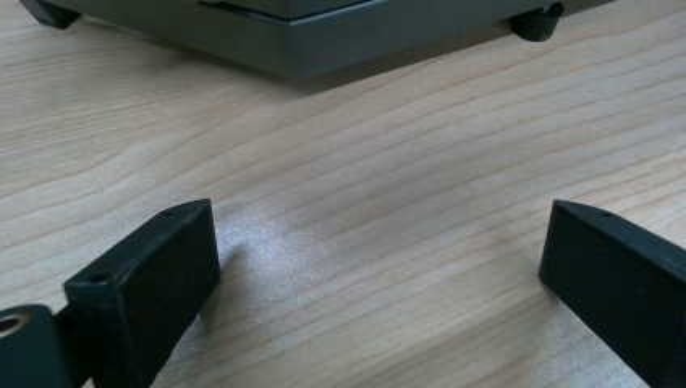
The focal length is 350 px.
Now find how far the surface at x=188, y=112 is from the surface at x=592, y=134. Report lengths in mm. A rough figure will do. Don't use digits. one hundred nineteen millimetres
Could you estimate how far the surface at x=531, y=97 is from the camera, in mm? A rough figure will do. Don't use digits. one hundred eight millimetres
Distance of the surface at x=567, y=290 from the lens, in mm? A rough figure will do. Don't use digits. sixty-eight millimetres
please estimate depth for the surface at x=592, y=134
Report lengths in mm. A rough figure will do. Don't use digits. one hundred one millimetres
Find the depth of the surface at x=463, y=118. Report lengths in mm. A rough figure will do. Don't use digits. one hundred four millimetres
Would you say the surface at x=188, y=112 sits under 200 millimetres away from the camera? yep
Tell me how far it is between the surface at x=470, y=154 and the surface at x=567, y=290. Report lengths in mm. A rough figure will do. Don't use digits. forty-three millimetres
